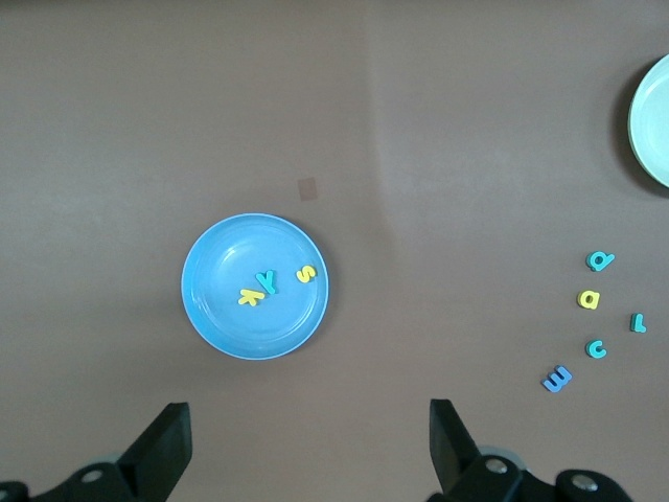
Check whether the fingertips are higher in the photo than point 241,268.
no

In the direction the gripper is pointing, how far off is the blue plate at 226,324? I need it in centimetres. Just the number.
39.6

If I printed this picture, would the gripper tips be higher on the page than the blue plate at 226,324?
no

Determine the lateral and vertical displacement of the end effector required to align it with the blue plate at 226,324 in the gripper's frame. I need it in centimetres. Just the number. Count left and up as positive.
(14.6, -6.9)

